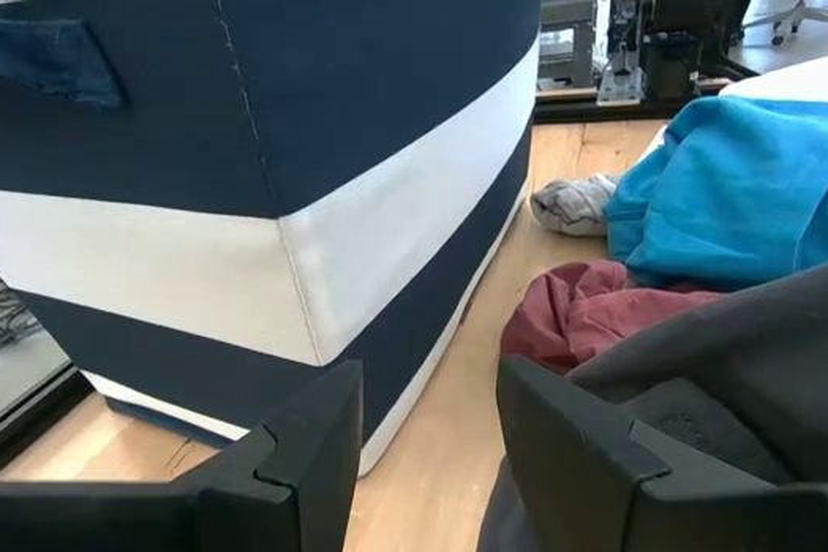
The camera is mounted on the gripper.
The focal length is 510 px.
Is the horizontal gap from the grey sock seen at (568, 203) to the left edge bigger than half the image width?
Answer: yes
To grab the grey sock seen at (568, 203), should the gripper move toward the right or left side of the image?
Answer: right
